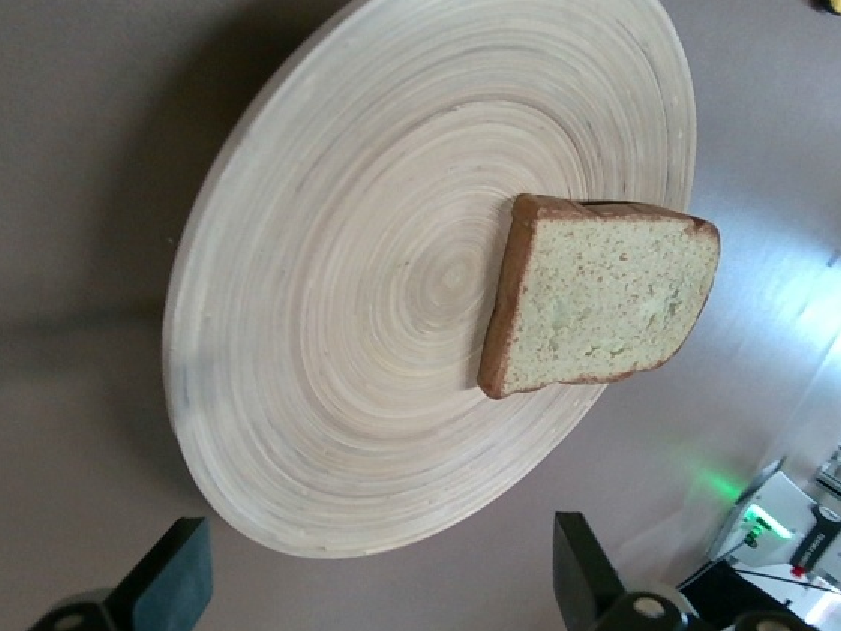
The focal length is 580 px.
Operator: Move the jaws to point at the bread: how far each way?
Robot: Needs 11.5 cm right and 4.6 cm up to point at the bread.
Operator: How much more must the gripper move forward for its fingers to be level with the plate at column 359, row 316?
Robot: 11.0 cm ahead.
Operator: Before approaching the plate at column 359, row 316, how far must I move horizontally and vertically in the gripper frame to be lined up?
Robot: The sideways and vertical offset from the gripper's axis to the plate at column 359, row 316 is 1.9 cm left and 4.8 cm up.
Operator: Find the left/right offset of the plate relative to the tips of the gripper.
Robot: From here, 1.9 cm left.
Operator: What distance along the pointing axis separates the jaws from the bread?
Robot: Still 17.2 cm.
